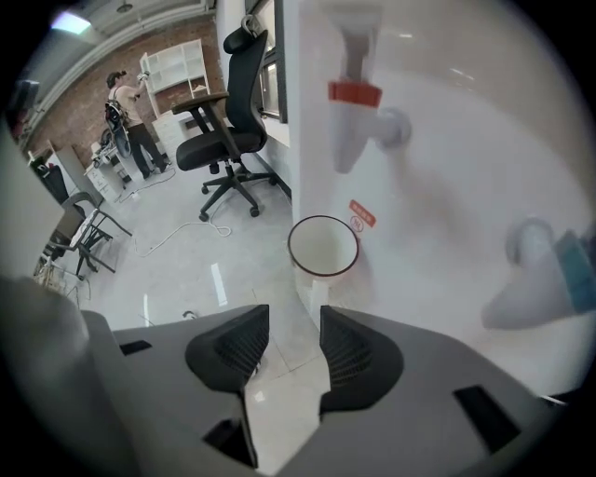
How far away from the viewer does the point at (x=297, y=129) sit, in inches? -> About 4.5 in.
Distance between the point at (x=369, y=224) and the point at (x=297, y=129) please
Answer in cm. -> About 11.7 cm.
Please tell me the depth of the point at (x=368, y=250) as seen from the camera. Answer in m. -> About 0.144 m.
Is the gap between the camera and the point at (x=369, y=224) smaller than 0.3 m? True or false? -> True.
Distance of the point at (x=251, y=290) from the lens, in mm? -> About 671 mm.
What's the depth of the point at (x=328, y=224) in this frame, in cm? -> About 16.6 cm.
